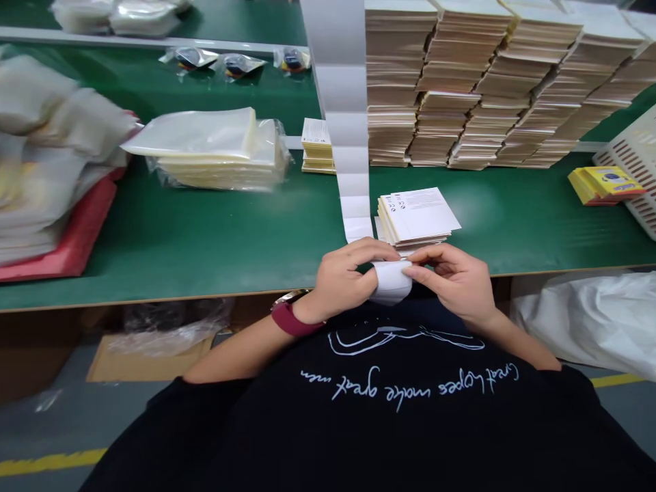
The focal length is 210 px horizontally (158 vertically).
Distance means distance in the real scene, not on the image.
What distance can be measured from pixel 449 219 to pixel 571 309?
0.443m

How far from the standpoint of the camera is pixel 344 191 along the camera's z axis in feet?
0.957

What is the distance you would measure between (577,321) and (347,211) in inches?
22.30

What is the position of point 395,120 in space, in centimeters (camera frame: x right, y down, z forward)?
(9.5, -23.9, 29.1)

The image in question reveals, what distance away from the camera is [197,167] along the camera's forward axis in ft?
1.088

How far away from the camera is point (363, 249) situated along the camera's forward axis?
8.05 inches

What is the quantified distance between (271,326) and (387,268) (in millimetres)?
170

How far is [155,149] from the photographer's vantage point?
32.6 centimetres

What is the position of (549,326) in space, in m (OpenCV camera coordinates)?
(0.538, 0.267, 0.417)

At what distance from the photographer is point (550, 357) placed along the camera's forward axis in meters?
0.222

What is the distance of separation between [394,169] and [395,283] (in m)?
0.311

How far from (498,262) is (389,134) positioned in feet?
1.057

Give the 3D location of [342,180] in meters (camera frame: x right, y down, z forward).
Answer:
(0.020, -0.111, 0.277)

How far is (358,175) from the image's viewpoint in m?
0.268

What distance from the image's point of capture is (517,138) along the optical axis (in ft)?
0.950

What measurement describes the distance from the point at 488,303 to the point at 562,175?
0.459m

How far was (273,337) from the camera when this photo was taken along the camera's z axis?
0.262 m

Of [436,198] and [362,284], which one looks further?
[436,198]

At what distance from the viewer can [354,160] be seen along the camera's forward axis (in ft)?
0.819
